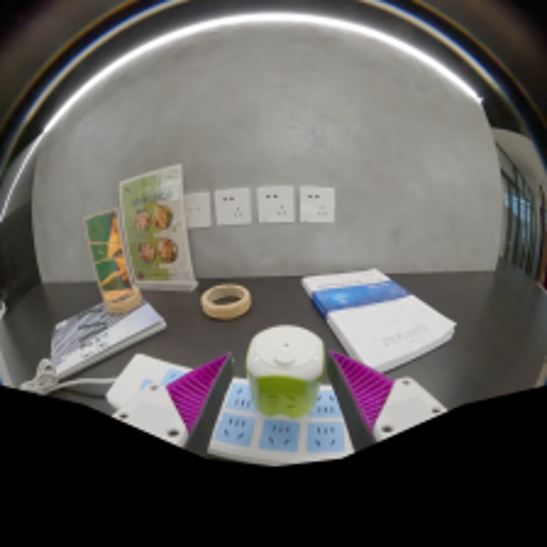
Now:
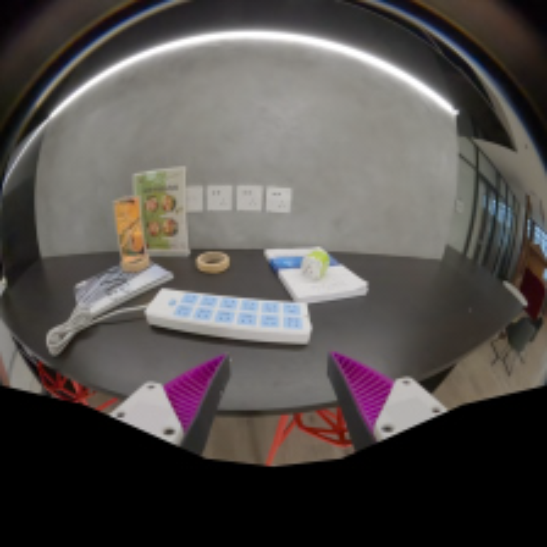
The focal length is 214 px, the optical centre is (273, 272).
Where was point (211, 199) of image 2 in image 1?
[221, 208]
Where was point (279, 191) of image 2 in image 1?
[317, 193]
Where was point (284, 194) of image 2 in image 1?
[324, 196]
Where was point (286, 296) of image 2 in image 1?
hidden
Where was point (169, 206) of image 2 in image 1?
[164, 221]
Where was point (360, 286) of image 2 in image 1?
[447, 330]
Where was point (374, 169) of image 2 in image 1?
[430, 162]
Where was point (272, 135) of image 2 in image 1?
[299, 117]
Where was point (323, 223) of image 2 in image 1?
[379, 235]
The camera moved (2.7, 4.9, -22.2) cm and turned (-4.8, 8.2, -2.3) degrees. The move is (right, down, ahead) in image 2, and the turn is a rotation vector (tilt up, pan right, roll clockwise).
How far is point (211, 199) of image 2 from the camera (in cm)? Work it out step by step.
Same point in image 1: (221, 208)
Lens distortion: too large to triangulate
Estimated depth ≈ 68.1 cm
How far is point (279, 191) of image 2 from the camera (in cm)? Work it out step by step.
Same point in image 1: (317, 193)
Lens distortion: too large to triangulate
Estimated depth ≈ 70.0 cm
